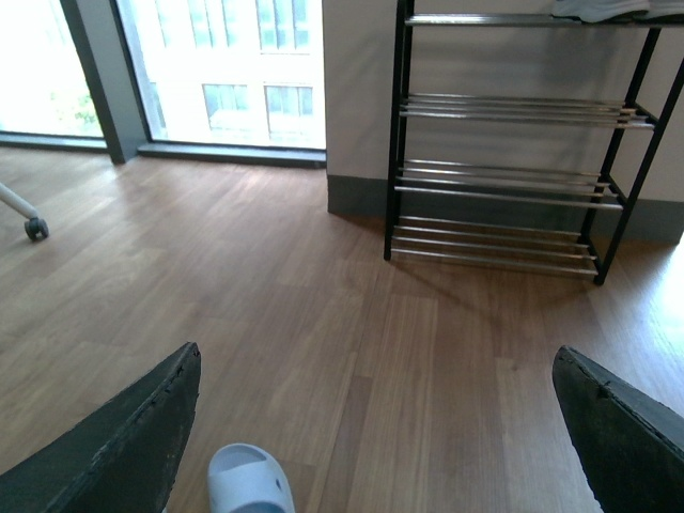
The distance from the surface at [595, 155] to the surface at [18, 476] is 1281 mm.
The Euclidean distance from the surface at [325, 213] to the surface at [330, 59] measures 421 mm.
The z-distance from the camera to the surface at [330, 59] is 1087 mm.
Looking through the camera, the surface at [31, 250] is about 1090 mm away.
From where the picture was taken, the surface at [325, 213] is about 1279 mm away.
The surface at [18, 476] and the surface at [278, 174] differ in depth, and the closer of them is the surface at [18, 476].
